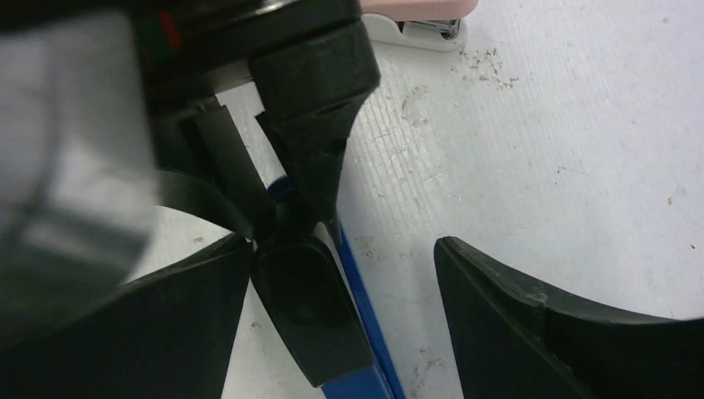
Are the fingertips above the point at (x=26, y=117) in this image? No
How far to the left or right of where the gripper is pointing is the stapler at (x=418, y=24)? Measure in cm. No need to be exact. Right: 4 cm
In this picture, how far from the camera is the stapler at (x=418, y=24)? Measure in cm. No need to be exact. 20 cm
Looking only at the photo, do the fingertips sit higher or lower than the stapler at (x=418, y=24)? Lower
